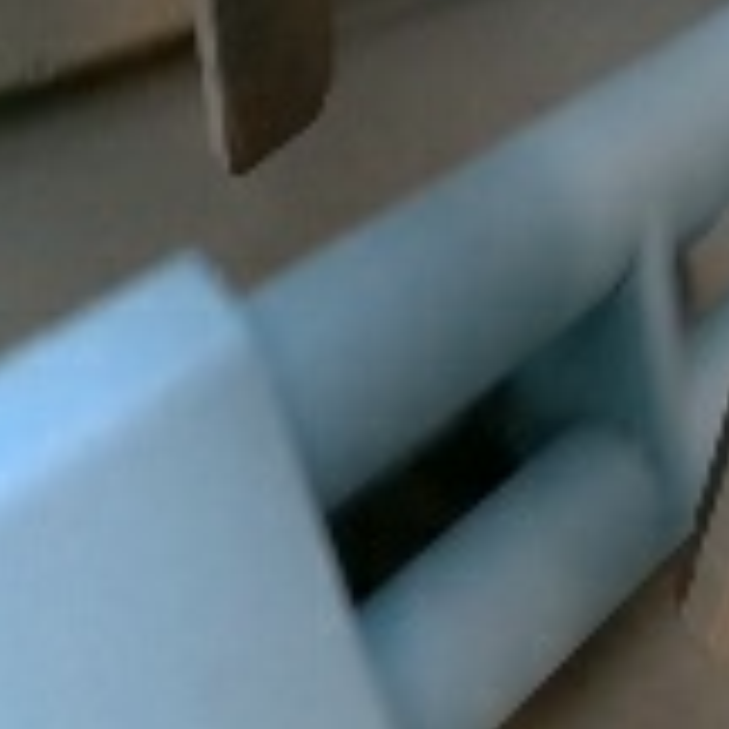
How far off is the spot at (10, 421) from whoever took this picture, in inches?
3.4 in

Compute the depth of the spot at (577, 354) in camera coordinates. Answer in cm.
14.2 cm

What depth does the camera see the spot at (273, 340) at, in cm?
10.4 cm

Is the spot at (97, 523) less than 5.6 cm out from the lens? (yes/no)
No

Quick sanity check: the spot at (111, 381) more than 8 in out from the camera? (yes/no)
No

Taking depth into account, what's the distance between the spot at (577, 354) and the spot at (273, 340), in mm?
54 mm

